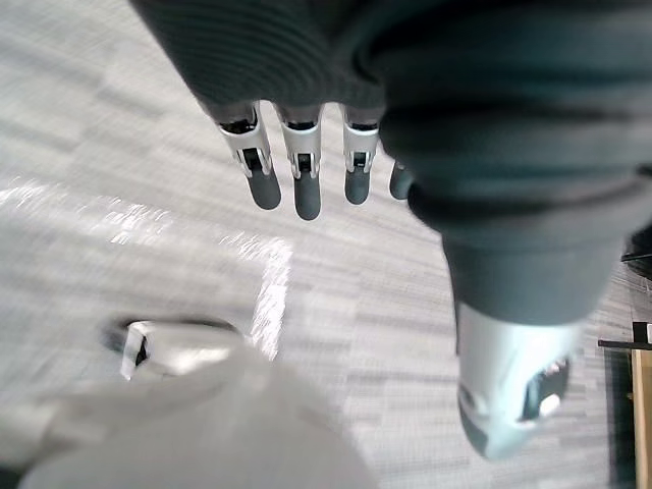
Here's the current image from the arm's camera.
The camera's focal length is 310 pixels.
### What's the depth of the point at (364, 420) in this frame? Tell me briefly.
I'd say 26.1 inches.

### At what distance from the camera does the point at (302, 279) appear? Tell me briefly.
That's 24.5 inches.

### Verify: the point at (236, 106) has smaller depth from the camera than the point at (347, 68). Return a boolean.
false

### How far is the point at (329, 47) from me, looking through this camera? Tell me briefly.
The depth is 2.5 inches.

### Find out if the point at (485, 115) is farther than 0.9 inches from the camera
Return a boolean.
true

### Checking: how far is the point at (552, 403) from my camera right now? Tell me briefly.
2.6 inches from the camera.

